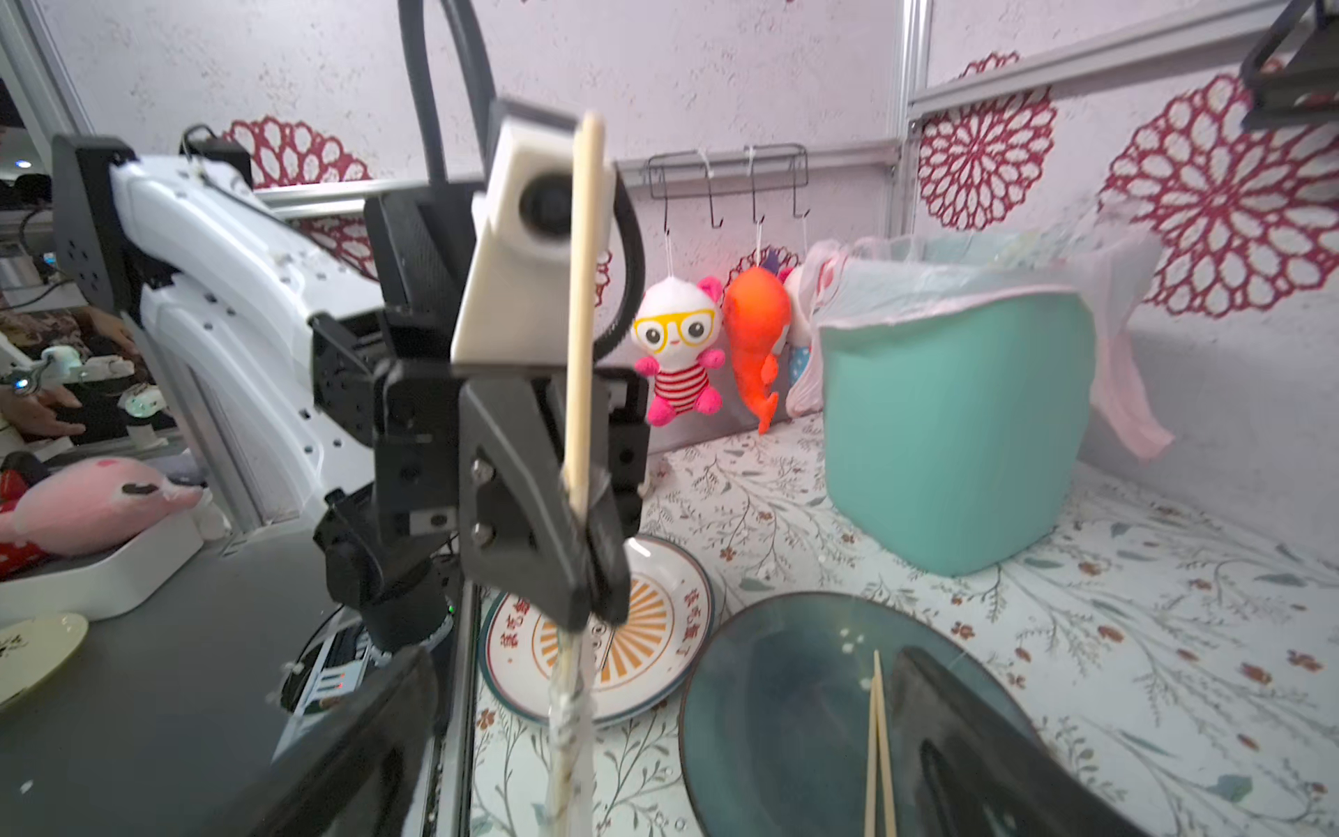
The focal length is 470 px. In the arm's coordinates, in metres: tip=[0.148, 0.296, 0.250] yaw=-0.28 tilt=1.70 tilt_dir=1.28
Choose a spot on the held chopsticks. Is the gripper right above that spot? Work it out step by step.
Held chopsticks: at (582, 326)
Spot straight below the gripper: below the picture
Gap right in the picture: about -0.015 m
Gap up in the picture: about 0.050 m
Picture right, in the arm's axes = (cos(yaw), sin(yaw)) = (cos(-0.28), sin(-0.28)) = (0.961, -0.276)
Picture up, in the arm's axes = (-sin(yaw), cos(yaw)) = (0.276, 0.961)
Move = gap right * picture right + gap up * picture up = -0.015 * (0.961, -0.276) + 0.050 * (0.276, 0.961) = (-0.001, 0.052) m
Target = tip + move = (0.148, 0.296) + (-0.001, 0.052) = (0.147, 0.348) m
Distance to move = sqrt((-0.001)^2 + 0.052^2) = 0.052 m
Lined up (within 0.02 m)? 0.052 >= 0.02, so no
